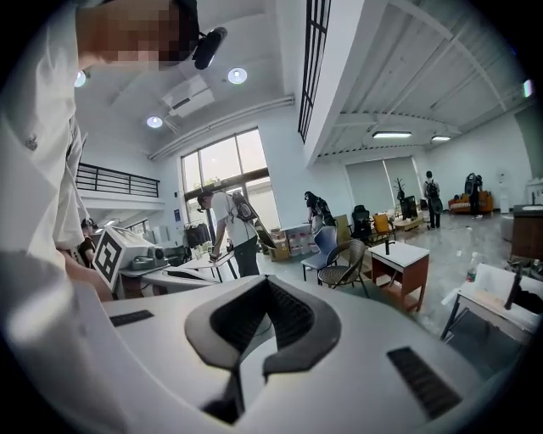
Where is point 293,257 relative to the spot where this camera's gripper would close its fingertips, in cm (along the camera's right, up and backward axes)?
(66.8, -112.7, -321.3)

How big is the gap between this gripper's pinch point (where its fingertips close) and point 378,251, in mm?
1792

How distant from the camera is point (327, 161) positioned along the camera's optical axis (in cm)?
382.5

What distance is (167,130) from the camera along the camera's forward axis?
3782 millimetres

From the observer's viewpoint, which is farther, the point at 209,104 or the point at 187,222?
the point at 187,222

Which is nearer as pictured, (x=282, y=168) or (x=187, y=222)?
(x=282, y=168)

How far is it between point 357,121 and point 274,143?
9.232 feet

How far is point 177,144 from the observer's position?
4.157m

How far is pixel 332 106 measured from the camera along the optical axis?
1333 millimetres

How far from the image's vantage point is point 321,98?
1515mm

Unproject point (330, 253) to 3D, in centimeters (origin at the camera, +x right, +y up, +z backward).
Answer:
(78.2, -51.8, -151.4)

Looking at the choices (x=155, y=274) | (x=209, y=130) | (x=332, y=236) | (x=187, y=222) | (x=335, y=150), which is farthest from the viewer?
(x=187, y=222)

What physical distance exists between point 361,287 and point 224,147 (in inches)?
225.00

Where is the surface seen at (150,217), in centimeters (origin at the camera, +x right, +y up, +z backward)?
(-565.1, -18.6, -481.6)

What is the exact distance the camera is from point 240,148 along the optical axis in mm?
4517

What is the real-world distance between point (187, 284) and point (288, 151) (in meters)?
4.490

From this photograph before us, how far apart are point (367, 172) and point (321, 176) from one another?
5.786 feet

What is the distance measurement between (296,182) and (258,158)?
1.685 meters

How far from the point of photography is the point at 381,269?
1275 mm

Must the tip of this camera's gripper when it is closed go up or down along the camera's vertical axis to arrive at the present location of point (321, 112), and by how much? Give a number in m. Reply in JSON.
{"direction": "up", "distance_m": 1.708}

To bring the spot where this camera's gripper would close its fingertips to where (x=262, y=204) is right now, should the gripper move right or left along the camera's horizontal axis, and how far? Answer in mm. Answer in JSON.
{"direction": "left", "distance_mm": 234}

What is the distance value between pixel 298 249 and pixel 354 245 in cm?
228.6

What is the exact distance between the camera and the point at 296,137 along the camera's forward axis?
394.8 cm

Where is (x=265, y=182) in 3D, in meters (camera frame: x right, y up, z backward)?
(-0.122, 1.093, -4.451)

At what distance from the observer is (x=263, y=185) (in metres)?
4.470

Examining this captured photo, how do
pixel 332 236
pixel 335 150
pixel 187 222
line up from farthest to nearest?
pixel 187 222 → pixel 335 150 → pixel 332 236

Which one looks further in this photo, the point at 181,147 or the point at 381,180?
the point at 181,147
